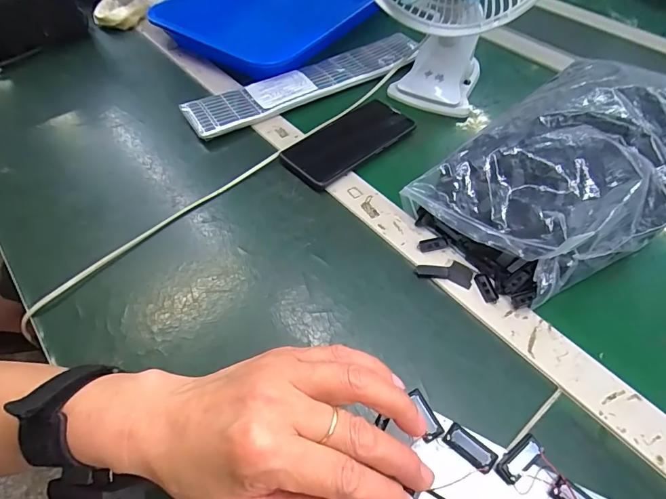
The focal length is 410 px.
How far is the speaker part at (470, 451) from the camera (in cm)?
22.0
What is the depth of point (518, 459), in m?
0.21
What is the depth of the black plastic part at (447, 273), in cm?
37.8
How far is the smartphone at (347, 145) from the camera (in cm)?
48.8
